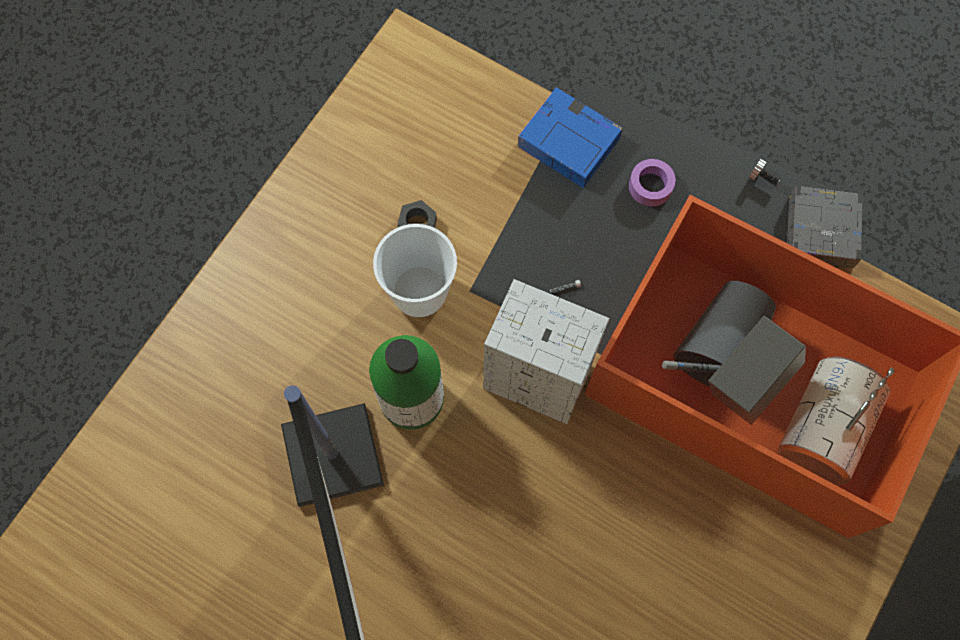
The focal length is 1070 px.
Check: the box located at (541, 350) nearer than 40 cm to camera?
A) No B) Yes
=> A
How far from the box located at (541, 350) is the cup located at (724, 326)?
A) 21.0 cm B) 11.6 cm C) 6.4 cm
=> A
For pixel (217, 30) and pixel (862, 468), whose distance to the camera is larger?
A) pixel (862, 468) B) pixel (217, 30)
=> B
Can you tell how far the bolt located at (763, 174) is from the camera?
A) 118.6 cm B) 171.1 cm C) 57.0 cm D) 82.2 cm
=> A
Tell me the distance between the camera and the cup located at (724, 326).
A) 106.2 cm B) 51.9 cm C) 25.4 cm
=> A
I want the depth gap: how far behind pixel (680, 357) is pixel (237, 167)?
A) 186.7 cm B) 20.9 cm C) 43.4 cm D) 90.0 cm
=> D
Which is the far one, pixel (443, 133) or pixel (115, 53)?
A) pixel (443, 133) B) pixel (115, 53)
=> B
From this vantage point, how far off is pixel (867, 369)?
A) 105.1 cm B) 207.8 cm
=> A
